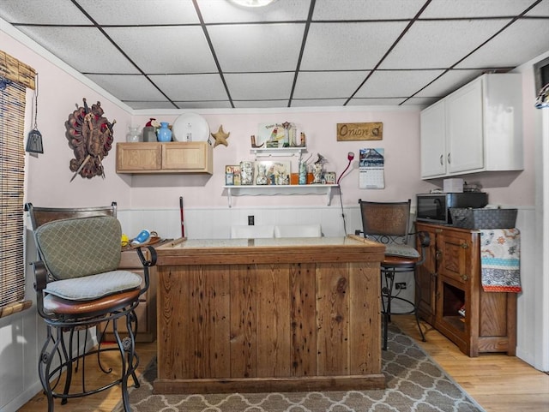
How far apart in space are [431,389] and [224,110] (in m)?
3.40

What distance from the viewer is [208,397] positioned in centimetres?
190

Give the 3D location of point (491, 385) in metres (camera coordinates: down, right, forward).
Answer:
(1.28, 1.55, 2.07)

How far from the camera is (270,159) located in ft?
11.9

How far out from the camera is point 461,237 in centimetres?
256

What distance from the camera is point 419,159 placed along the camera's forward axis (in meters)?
3.62

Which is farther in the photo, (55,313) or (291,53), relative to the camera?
(291,53)

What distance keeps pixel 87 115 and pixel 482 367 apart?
4000 millimetres

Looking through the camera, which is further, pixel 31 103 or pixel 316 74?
pixel 316 74

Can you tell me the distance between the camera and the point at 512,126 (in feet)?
8.07

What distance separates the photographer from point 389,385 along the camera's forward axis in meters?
2.04

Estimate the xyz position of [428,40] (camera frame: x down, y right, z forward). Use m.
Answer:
(-1.21, 1.13, 2.12)

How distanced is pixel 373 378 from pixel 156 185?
3.09 m

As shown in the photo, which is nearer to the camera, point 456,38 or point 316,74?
point 456,38

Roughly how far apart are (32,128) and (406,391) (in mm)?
3217

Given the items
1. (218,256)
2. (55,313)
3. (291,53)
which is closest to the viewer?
(55,313)

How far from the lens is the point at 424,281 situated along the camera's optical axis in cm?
321

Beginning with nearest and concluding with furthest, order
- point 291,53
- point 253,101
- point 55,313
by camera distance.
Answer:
point 55,313
point 291,53
point 253,101

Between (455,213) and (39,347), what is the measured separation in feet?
11.5

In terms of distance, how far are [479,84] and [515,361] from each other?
2369 mm

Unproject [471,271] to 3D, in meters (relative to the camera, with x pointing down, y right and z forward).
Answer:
(0.55, 1.66, 2.44)

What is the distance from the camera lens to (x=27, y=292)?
202cm

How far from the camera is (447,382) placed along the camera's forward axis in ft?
6.86
